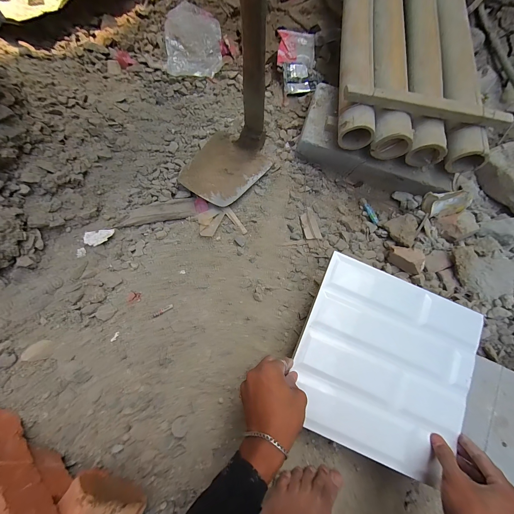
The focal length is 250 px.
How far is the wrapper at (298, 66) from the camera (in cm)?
73.5
